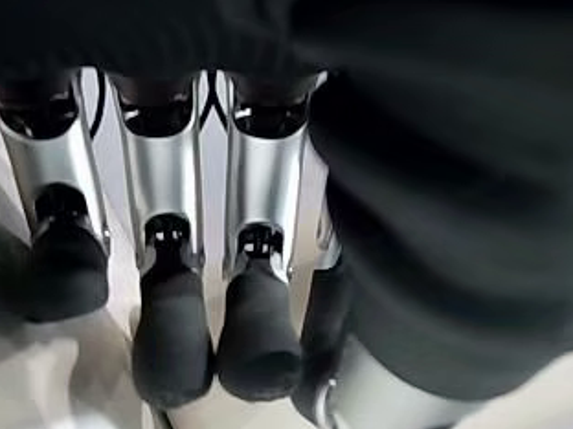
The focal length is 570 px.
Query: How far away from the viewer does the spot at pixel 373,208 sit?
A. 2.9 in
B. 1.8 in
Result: A. 2.9 in
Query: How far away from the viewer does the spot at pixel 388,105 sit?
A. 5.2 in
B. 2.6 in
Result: B. 2.6 in
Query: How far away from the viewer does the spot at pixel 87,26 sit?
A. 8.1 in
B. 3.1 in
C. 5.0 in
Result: B. 3.1 in
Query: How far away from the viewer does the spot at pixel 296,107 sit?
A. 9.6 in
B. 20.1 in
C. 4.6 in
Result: C. 4.6 in
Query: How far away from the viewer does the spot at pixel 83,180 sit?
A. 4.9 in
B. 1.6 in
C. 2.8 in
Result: A. 4.9 in
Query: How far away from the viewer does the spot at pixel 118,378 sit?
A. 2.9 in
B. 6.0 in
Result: B. 6.0 in
